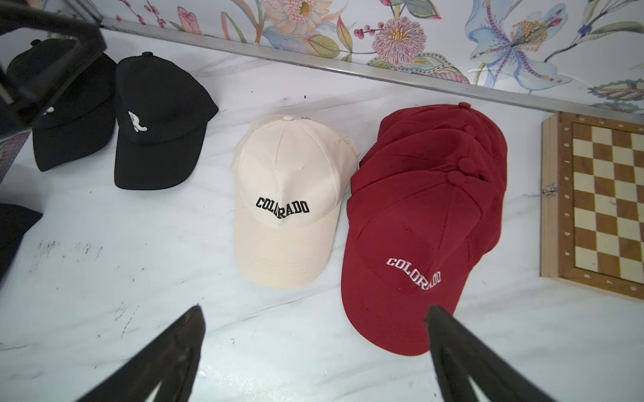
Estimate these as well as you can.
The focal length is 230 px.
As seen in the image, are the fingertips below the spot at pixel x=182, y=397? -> no
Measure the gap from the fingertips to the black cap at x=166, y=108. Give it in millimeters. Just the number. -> 404
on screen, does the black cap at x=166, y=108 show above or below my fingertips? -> above
